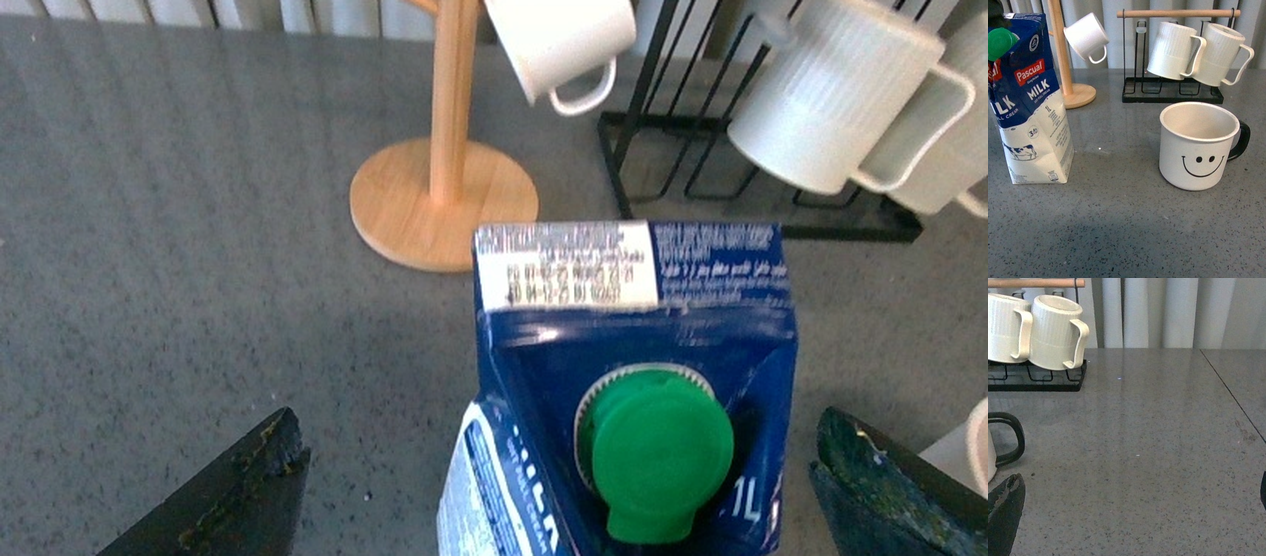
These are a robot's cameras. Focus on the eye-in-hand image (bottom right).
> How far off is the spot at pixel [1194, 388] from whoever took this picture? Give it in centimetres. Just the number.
53.1
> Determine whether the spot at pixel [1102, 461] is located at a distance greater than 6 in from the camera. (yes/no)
yes
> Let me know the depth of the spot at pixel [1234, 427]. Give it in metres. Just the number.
0.424
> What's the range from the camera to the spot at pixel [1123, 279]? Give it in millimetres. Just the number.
672
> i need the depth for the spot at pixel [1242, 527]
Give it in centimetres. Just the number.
27.5
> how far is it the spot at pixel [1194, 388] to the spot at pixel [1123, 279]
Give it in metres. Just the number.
0.328
